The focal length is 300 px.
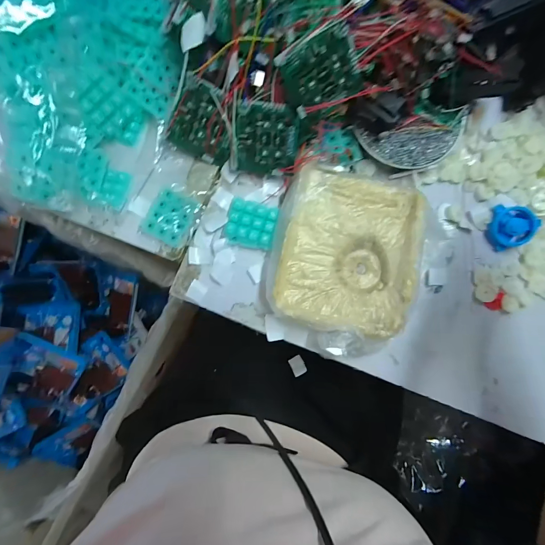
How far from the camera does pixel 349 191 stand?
347mm

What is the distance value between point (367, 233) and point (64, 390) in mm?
699

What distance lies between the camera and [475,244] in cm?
37.6

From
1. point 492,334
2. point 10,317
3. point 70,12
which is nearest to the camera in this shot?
point 70,12

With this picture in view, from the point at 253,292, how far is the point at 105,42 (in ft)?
1.036

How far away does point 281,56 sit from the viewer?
28.1 centimetres

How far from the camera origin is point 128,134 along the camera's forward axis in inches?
13.89

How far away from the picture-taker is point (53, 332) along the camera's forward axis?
64.9 centimetres

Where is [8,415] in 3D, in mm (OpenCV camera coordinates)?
(-550, 298, 631)

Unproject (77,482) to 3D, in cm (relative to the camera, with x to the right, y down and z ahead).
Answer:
(-36.9, 39.7, 57.1)

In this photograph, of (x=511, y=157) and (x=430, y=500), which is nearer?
(x=511, y=157)

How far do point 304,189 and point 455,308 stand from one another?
0.238 metres

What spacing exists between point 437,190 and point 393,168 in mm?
66

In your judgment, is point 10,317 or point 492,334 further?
point 10,317

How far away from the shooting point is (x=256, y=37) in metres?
0.278

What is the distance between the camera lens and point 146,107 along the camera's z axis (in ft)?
1.098

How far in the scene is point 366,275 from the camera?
1.173 feet

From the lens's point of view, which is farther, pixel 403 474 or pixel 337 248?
pixel 403 474

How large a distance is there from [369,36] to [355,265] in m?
0.230

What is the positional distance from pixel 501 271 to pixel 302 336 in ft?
0.855

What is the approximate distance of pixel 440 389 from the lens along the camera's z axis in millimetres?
362

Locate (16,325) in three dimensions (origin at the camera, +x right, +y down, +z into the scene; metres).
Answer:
(-0.564, 0.116, 0.667)

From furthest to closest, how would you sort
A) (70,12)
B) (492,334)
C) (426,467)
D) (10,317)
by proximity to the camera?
(426,467)
(10,317)
(492,334)
(70,12)
